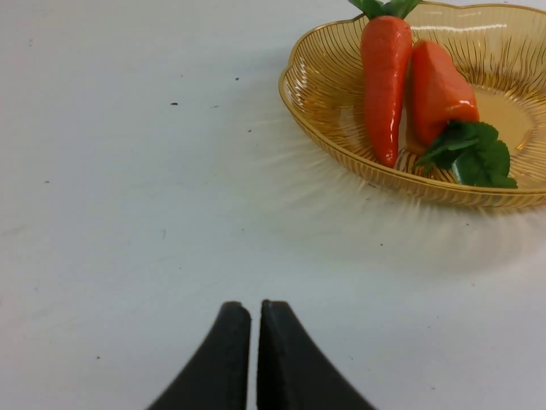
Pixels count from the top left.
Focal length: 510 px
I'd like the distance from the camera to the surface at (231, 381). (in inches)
3.2 inches.
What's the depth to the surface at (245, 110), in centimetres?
Roughly 41.3 centimetres.
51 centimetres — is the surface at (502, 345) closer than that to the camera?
yes
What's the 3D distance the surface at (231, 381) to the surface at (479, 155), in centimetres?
~27.8 centimetres
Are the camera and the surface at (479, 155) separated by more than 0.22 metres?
yes
